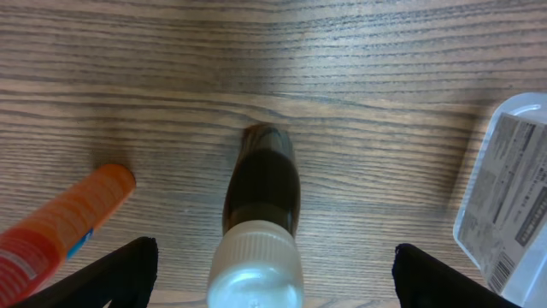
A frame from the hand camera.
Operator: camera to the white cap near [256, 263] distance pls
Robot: 0.081 metres
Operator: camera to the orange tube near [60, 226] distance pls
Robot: 0.127 metres
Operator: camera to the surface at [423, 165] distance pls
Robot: 0.185 metres
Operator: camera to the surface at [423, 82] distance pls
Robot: 0.166 metres
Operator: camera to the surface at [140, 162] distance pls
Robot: 0.184 metres
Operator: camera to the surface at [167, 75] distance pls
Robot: 0.165 metres
